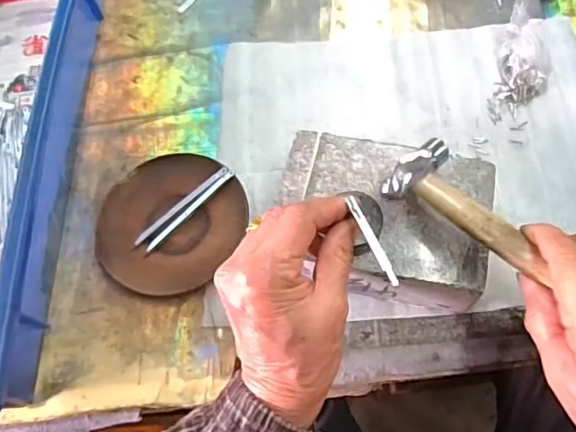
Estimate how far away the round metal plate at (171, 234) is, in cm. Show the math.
Edges: (96, 223), (248, 223)
Real size: about 12.2 cm
Size in pixels = 248 - 96 = 152 px
Focal length: about 510 px
Distance = focal length * real size / size in pixels = 510 * 12.2 / 152 = 40.9 cm
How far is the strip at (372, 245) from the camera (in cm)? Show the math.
Edges: (348, 195), (396, 287)
Real size: about 5.5 cm
Size in pixels = sqrt((396 - 348)^2 + (287 - 195)^2) = 104 px
Distance = focal length * real size / size in pixels = 510 * 5.5 / 104 = 27.0 cm
